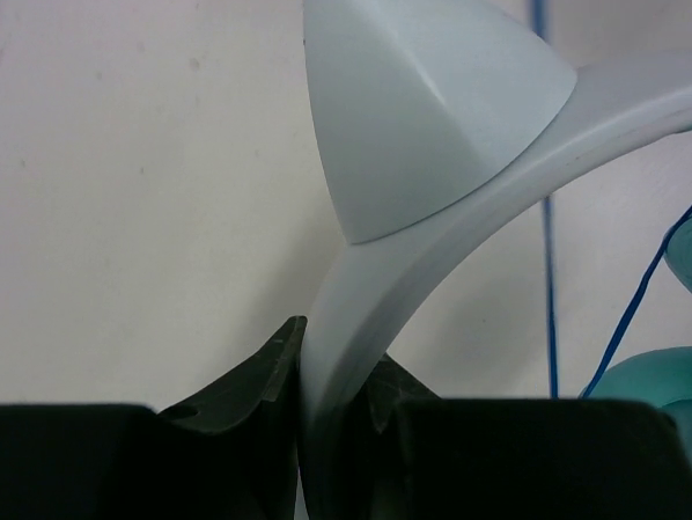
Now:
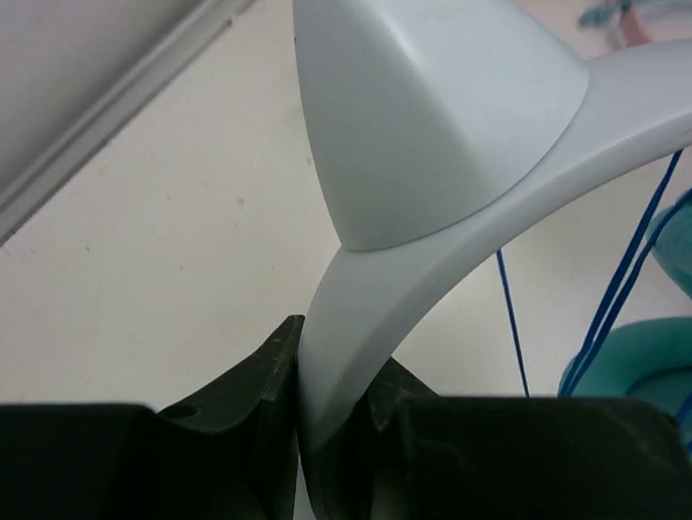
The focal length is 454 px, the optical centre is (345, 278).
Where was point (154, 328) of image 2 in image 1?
[131, 249]
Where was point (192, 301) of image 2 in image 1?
[167, 210]
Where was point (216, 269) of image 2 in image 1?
[186, 163]
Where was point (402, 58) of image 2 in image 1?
moved
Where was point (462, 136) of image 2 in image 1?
moved
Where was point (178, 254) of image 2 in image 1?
[134, 150]
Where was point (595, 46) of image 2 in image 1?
out of view
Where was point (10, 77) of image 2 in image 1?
out of view
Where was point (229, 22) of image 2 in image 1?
out of view
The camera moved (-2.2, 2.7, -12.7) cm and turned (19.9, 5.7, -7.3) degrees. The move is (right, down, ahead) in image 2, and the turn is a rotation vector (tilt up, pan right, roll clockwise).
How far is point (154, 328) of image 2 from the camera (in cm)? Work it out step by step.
In image 1: (131, 249)
Lens distortion: small
Corrected for the turn = (131, 249) rotated by (-19.9, -5.7, 7.3) degrees = (61, 380)
Parallax in x = 61 - 154 = -93 px
Pixels from centre = 61 - 345 = -284 px
Depth = (focal length × move right - pixels from centre × move ahead) / parallax = (454 × (-2.2) - (-284) × (-12.7)) / (-93) = (-998.8 - 3606.8) / (-93) = -4605.6 / (-93) = 49.5 cm
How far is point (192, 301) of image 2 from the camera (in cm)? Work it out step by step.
In image 1: (167, 210)
Lens distortion: small
Corrected for the turn = (167, 210) rotated by (-19.9, -5.7, 7.3) degrees = (113, 343)
Parallax in x = 113 - 192 = -79 px
Pixels from centre = 113 - 345 = -232 px
Depth = (focal length × move right - pixels from centre × move ahead) / parallax = (454 × (-2.2) - (-232) × (-12.7)) / (-79) = (-998.8 - 2946.4) / (-79) = -3945.2 / (-79) = 49.9 cm
